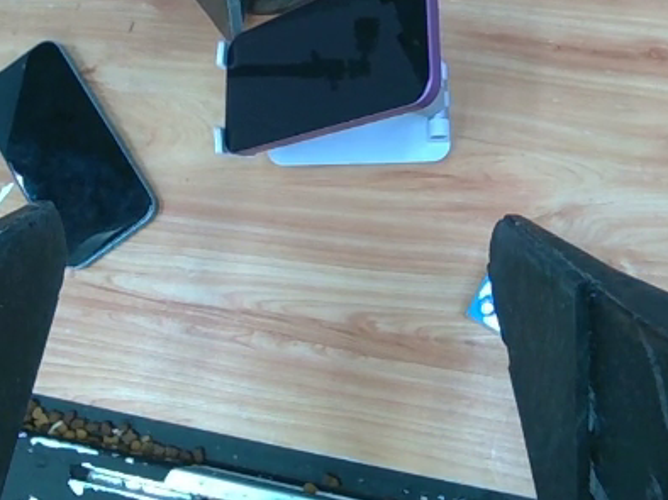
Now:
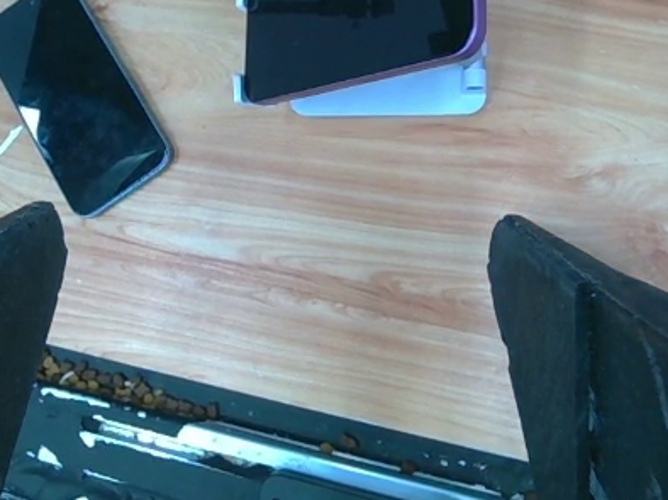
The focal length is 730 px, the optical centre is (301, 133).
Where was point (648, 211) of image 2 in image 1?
[604, 247]
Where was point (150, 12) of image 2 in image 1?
[135, 74]
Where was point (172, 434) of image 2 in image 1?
[159, 479]
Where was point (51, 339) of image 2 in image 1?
[40, 389]
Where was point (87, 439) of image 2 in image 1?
[75, 487]
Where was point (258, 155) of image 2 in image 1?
[239, 204]
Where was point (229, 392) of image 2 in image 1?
[215, 435]
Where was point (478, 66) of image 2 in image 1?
[442, 117]
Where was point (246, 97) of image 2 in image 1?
[226, 148]
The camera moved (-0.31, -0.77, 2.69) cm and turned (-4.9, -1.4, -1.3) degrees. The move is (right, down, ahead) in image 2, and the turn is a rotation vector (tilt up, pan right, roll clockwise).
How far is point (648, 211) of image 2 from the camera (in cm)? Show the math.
Same point in image 1: (604, 247)
Lens distortion: small
With the camera's turn undone = (604, 247) rotated by (4.9, 1.4, 1.3) degrees = (620, 192)
Disparity in x = 620 − 648 = -28 px
Pixels from centre = 620 − 301 = 319 px
Depth = (focal length × move right − pixels from centre × move ahead) / disparity = (730 × (-0.31) − 319 × 2.69) / (-28) = (-226.3 − 858.11) / (-28) = -1084.41 / (-28) = 38.7 cm
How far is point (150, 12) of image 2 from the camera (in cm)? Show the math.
Same point in image 1: (135, 74)
Lens distortion: small
With the camera's turn undone = (135, 74) rotated by (4.9, 1.4, 1.3) degrees = (154, 7)
Disparity in y = 7 − 12 = -5 px, too small to triangulate
Depth by eye ≈ 45.4 cm
